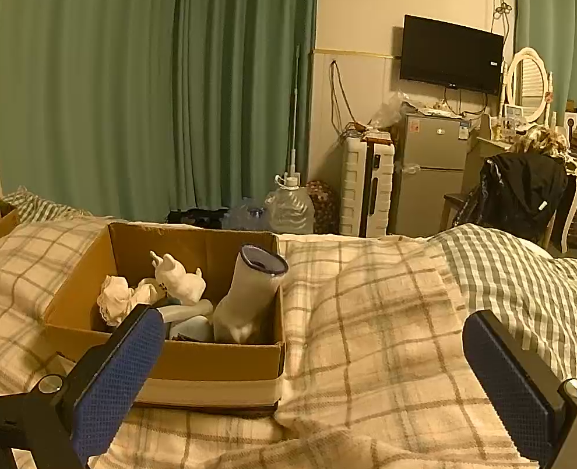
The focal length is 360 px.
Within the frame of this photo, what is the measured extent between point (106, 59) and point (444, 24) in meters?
1.977

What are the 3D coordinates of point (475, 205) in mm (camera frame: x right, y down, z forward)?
(754, -108, 1314)

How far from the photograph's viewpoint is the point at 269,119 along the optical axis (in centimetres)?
229.3

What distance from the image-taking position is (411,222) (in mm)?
2023

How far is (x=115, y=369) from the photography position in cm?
8.2

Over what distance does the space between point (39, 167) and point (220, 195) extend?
1.535m

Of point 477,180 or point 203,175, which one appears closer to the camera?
point 477,180

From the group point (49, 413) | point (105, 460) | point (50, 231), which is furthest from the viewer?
point (50, 231)

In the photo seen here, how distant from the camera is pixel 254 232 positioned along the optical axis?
0.428 meters

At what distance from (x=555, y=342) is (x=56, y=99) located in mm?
1485

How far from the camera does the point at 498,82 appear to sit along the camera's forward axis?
1958mm

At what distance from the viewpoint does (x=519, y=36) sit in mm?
1828

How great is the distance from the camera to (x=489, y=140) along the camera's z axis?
1927 mm

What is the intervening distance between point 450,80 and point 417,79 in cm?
23.1

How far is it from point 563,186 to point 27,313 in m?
1.625

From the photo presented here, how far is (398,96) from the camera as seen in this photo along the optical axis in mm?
2086

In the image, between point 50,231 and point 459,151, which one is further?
point 459,151

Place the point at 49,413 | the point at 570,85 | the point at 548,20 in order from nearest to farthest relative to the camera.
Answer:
1. the point at 49,413
2. the point at 548,20
3. the point at 570,85

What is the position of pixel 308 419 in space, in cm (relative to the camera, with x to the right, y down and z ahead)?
(1.4, 15.3, 26.7)

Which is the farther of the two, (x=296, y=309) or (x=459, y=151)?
(x=459, y=151)

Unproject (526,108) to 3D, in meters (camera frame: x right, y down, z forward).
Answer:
(1.628, -0.843, 1.967)

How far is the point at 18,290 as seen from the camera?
13.62 inches

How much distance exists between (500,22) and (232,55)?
1.877 meters
